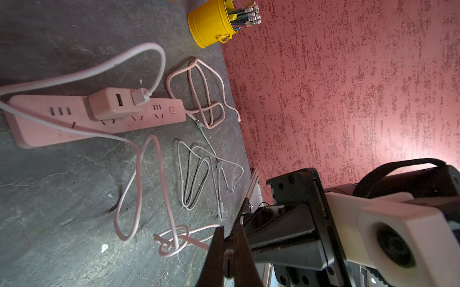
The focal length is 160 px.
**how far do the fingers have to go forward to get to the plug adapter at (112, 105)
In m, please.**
It's 0.104 metres.

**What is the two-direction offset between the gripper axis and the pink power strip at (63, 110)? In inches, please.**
Aligning the claw with the pink power strip at (63, 110) in the tool frame takes 6.6 inches to the left and 1.6 inches up.

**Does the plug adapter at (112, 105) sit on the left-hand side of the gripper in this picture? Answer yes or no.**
yes

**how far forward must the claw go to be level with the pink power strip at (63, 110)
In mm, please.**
Around 99 millimetres to go.

